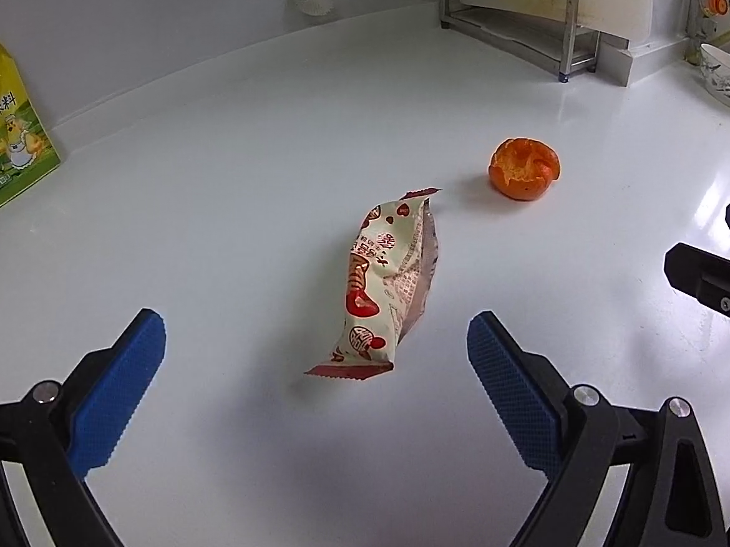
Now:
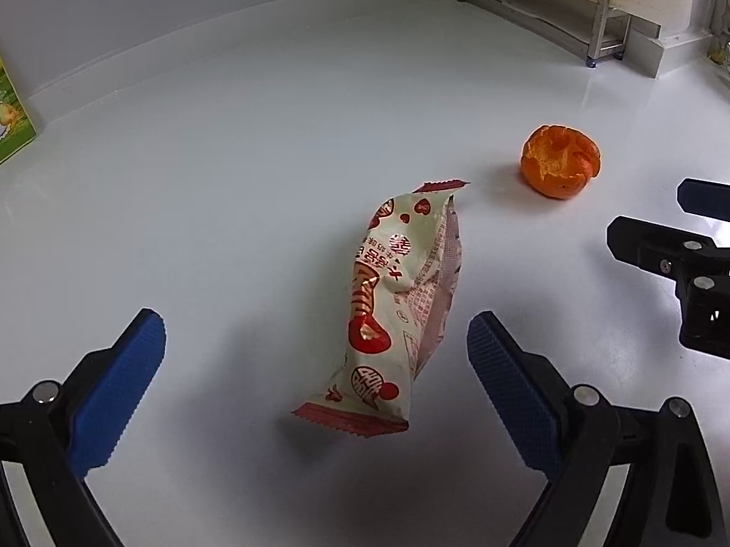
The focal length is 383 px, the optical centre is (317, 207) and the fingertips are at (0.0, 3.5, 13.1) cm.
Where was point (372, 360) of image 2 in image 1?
[364, 322]
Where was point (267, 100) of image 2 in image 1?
[272, 128]
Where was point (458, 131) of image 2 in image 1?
[436, 148]
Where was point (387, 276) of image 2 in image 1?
[376, 263]
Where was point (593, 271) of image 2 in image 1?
[558, 262]
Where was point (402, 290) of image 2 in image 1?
[388, 275]
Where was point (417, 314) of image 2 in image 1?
[403, 295]
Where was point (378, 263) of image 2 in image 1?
[368, 254]
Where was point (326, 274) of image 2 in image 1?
[324, 268]
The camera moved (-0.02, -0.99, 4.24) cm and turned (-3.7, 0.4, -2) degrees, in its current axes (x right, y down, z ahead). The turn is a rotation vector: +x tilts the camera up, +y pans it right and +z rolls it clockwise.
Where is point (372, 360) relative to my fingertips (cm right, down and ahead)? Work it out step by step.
Same point in image 1: (364, 322)
Lens distortion: small
Corrected for the turn = (364, 322) rotated by (3.7, -0.4, 2) degrees = (357, 297)
Disparity in y = 297 - 360 = -63 px
Pixels from centre = 297 - 207 = 90 px
Depth = (focal length * move down - pixels from centre * move ahead) / disparity = (383 * (-0.99) - 90 * 4.24) / (-63) = (-379.17 - 381.6) / (-63) = -760.77 / (-63) = 12.1 cm
Right of the camera: about 1.9 cm
Down from the camera: about 5.2 cm
From the fingertips = (right, down, depth) - fingertips = (1.9, 5.2, 12.1) - (0.0, 3.5, 13.1) = (1.9, 1.7, -1.0) cm
Between the fingers? maybe
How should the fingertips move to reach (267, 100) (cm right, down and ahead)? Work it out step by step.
Same point in image 1: (272, 128)
Lens distortion: small
Corrected for the turn = (272, 128) rotated by (3.7, -0.4, 2) degrees = (272, 100)
Disparity in x = 272 - 267 = 5 px, too small to triangulate
Estimated depth: about 29.1 cm
Right of the camera: about -3.9 cm
Down from the camera: about -8.4 cm
From the fingertips = (right, down, depth) - fingertips = (-3.9, -8.4, 29.1) - (0.0, 3.5, 13.1) = (-3.9, -11.9, 16.0) cm
Between the fingers? no
